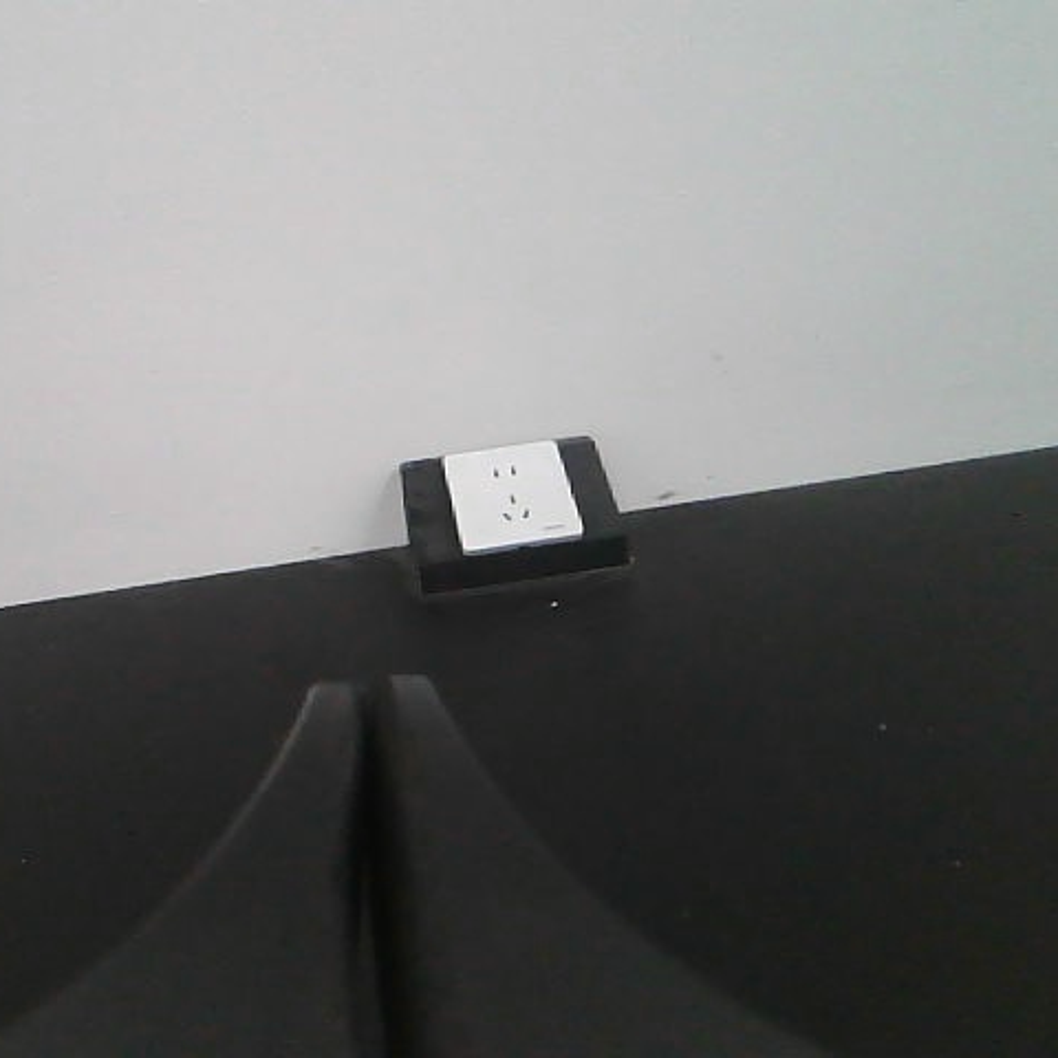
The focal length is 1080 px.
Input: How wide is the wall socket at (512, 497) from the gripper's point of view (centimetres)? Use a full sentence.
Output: The real width of the wall socket at (512, 497) is roughly 8.4 centimetres.
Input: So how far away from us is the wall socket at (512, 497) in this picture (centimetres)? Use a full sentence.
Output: The camera is separated from the wall socket at (512, 497) by 76.7 centimetres.
